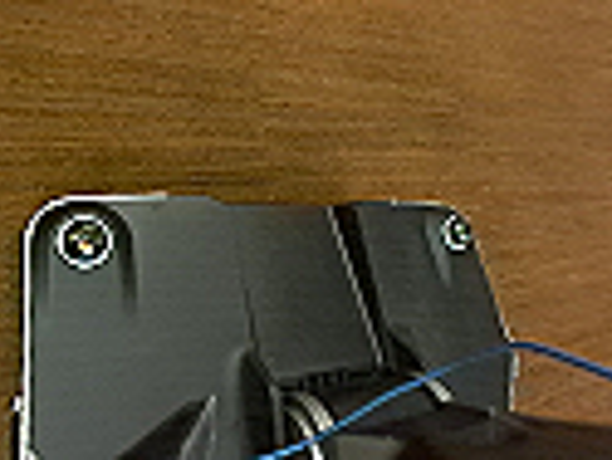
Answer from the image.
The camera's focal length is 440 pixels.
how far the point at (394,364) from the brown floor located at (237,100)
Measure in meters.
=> About 0.576 m
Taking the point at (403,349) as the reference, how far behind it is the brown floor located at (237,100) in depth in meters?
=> About 0.275 m
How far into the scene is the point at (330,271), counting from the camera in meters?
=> About 0.639 m
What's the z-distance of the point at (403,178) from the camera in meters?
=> About 0.863 m
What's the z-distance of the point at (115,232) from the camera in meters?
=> About 0.480 m
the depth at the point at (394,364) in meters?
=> About 0.589 m
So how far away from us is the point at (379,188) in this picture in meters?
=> About 0.809 m
